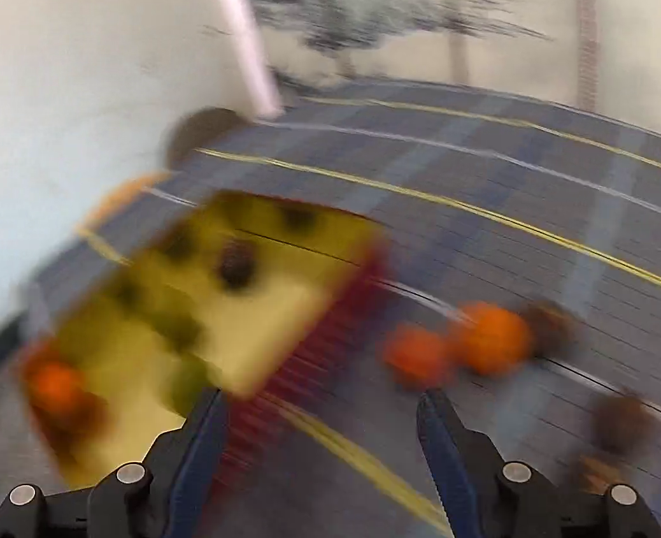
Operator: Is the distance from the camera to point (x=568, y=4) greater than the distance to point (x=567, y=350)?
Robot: Yes.
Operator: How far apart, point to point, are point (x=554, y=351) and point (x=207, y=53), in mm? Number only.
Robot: 1827
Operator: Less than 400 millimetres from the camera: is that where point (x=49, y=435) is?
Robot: Yes.
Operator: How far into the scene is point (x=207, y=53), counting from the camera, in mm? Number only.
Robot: 1532
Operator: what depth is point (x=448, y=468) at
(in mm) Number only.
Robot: 80
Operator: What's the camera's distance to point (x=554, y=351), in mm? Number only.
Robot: 183
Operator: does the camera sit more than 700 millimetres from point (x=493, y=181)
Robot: No.
